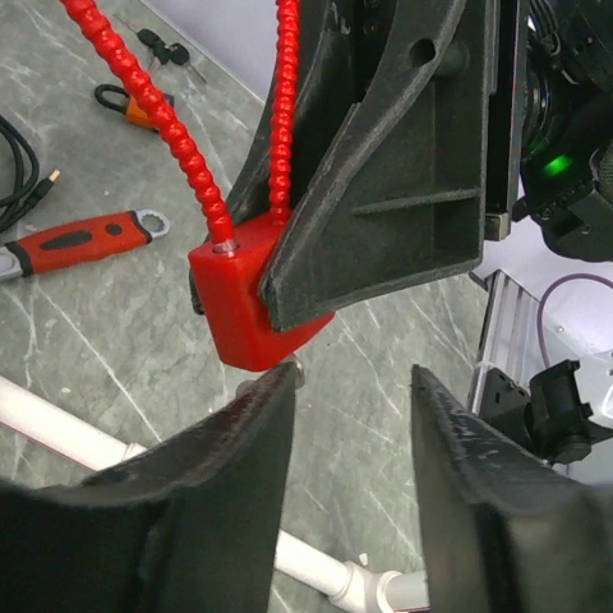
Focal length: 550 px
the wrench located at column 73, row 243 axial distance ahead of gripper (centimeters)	23.1
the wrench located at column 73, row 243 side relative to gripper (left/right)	left
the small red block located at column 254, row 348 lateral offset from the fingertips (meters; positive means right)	-0.022
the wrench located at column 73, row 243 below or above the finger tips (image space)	above
